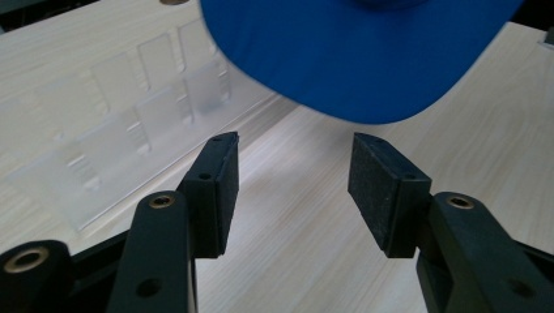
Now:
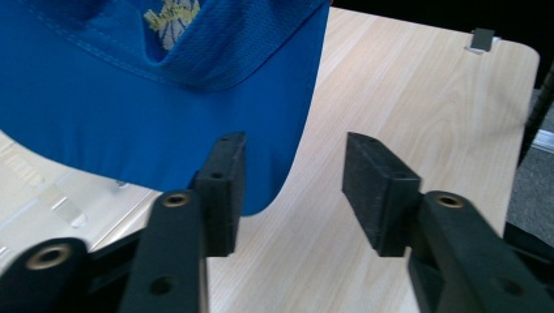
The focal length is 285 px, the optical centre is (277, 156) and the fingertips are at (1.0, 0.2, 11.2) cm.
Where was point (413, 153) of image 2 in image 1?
[485, 122]
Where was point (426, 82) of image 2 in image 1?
[498, 67]
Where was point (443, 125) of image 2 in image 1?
[515, 103]
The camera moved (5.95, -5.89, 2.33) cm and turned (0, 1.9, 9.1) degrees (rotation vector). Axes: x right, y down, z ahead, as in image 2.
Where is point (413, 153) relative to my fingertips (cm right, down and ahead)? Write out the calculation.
In image 1: (485, 122)
Lens distortion: small
With the camera's turn undone = (485, 122) rotated by (0, -1.9, -9.1) degrees = (463, 92)
Parallax in y = 92 − 153 = -61 px
Pixels from centre = 92 − 156 = -64 px
Depth = (focal length × move down − pixels from centre × move ahead) ÷ parallax = (285 × (-5.89) − (-64) × 2.33) ÷ (-61) = (-1678.65 − (-149.12)) ÷ (-61) = -1529.53 ÷ (-61) = 25.1 cm
Right of the camera = (x − centre x) × depth ÷ focal length = (413 − 277) × 25.1 ÷ 285 = 12.0 cm
Down from the camera = (y − centre y) × depth ÷ focal length = (153 − 156) × 25.1 ÷ 285 = -0.3 cm
Offset = (right, down, depth) − fingertips = (12.0, -0.3, 25.1) − (1.0, 0.2, 11.2) = (11.0, -0.5, 13.9) cm
If I closed now, would that point be between the fingertips? no
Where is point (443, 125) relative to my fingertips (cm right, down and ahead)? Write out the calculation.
In image 1: (515, 103)
Lens distortion: small
With the camera's turn undone = (515, 103) rotated by (0, -1.9, -9.1) degrees = (488, 69)
Parallax in y = 69 − 125 = -56 px
Pixels from centre = 69 − 156 = -87 px
Depth = (focal length × move down − pixels from centre × move ahead) ÷ parallax = (285 × (-5.89) − (-87) × 2.33) ÷ (-56) = (-1678.65 − (-202.71)) ÷ (-56) = -1475.94 ÷ (-56) = 26.4 cm
Right of the camera ≈ 15.6 cm
Down from the camera ≈ -2.9 cm
Offset = (right, down, depth) − fingertips = (15.6, -2.9, 26.4) − (1.0, 0.2, 11.2) = (14.6, -3.1, 15.2) cm
If I closed now, would that point be between the fingertips? no
